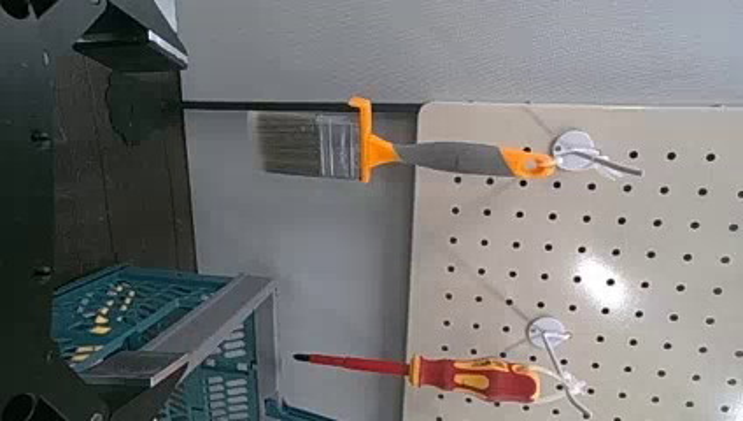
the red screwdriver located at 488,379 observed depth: 29 cm
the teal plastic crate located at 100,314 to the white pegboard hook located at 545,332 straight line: 38 cm
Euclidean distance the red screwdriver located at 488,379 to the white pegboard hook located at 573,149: 19 cm
